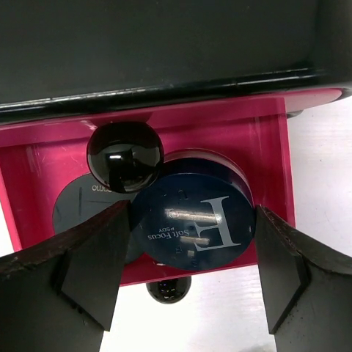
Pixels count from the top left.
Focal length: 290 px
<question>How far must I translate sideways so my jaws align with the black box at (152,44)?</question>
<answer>0.9 centimetres left</answer>
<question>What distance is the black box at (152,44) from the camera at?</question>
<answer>8.4 centimetres</answer>
